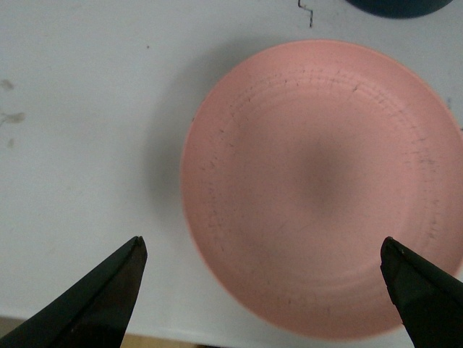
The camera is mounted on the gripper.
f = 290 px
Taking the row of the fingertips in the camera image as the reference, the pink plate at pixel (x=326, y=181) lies above it.
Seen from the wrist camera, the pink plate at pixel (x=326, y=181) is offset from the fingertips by 6.7 cm right.
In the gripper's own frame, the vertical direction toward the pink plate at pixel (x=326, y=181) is down.
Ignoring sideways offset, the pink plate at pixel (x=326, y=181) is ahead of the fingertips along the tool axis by 11.9 cm.
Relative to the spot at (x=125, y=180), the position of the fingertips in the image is lower.
